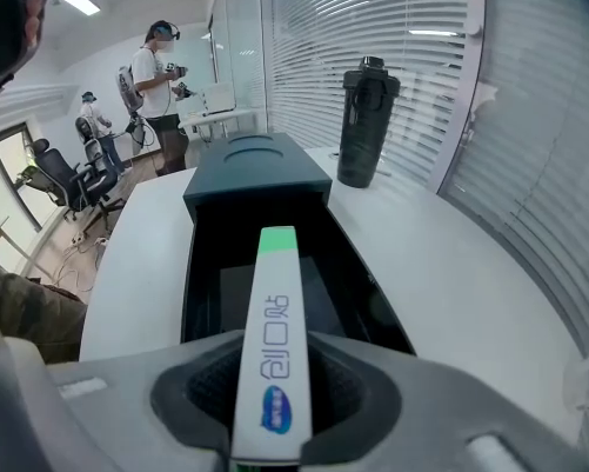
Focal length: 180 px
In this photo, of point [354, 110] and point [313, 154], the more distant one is point [313, 154].
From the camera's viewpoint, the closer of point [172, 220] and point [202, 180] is point [202, 180].
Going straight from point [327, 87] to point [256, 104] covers 0.82 m.
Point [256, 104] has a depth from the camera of 1.10 m.
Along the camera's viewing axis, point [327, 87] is 0.51 m out.
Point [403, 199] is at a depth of 0.30 m.
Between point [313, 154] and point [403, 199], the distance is 0.25 m.
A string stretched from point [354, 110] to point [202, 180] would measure 0.24 m.
